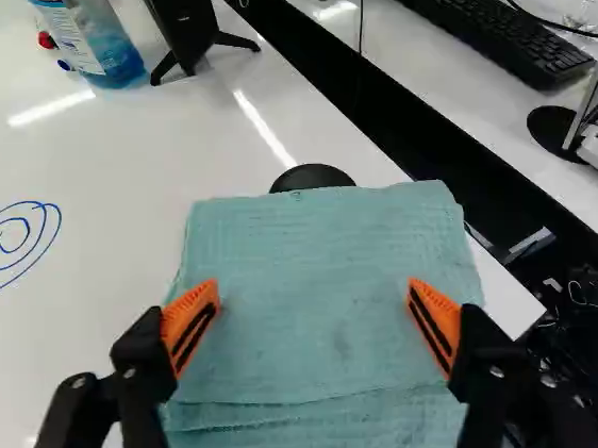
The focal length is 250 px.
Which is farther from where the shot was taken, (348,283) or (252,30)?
(252,30)

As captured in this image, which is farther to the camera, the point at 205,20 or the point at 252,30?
the point at 252,30

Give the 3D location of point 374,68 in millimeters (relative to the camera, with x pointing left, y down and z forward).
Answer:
(-100, -206, 338)

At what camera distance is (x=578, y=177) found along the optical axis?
0.781 ft

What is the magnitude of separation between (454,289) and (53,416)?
0.222 meters

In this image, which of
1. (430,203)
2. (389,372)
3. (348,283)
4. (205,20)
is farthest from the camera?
(205,20)

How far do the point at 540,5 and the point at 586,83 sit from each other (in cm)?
22.2

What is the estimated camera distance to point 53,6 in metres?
0.261

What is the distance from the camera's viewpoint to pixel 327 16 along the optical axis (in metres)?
0.405

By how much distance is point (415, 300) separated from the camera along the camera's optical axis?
0.552 ft

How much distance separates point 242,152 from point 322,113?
4.27 inches

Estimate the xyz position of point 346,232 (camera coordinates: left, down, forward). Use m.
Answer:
(-0.039, 0.007, 0.207)

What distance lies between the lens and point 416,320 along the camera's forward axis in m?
0.170

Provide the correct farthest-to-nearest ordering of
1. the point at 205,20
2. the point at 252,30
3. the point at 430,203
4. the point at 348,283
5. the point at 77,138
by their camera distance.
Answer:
the point at 252,30 > the point at 77,138 > the point at 205,20 > the point at 430,203 > the point at 348,283

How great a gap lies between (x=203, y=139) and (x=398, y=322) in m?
0.267

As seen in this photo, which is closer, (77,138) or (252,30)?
(77,138)

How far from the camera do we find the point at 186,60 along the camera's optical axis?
0.271 meters

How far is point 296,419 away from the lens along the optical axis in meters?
0.151

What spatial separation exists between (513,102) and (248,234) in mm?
347

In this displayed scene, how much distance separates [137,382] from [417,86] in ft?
1.250

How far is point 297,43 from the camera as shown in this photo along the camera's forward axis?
0.424 metres

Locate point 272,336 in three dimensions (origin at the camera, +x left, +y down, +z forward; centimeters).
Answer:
(1.8, 7.8, 17.3)

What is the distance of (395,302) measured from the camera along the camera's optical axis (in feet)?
0.583
